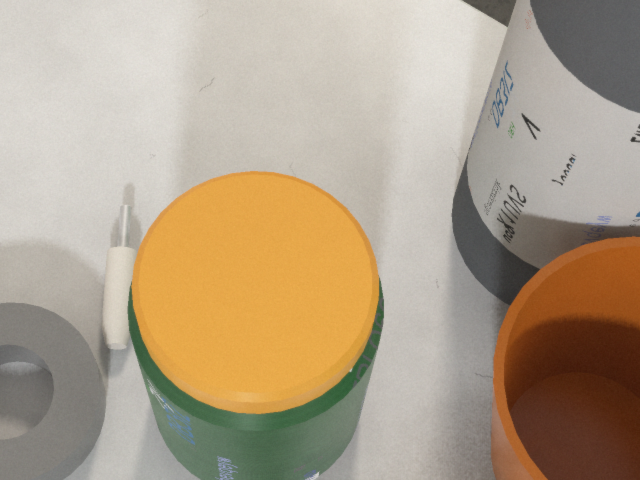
depth reading for point x=166, y=333 (cm) = 33.7
depth reading for point x=50, y=124 (cm) = 48.4
depth reading for the jar at pixel x=256, y=326 (cm) = 33.9
depth reading for the plug at pixel x=118, y=285 (cm) = 44.9
depth reading for point x=251, y=93 (cm) = 49.2
